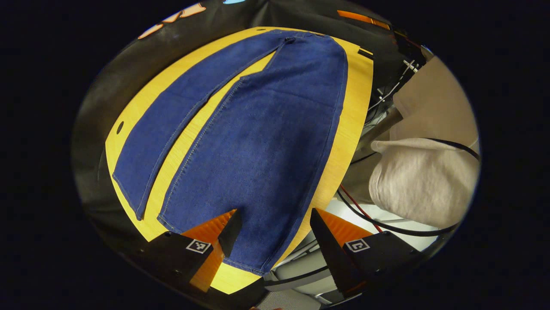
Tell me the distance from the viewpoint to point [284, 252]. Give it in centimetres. 14.4 centimetres.
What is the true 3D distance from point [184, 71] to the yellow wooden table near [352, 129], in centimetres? 53.0 centimetres.
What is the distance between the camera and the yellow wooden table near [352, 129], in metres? 0.188 metres.
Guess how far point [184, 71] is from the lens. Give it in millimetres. 302 millimetres.
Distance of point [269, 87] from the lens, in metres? 0.223 metres.
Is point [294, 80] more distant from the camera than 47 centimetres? No.
